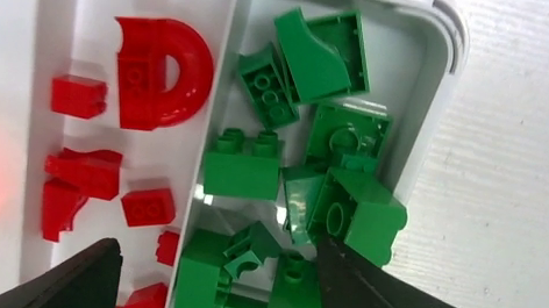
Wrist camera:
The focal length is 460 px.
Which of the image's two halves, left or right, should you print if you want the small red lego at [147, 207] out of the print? right
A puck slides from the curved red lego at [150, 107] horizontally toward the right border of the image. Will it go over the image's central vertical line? yes
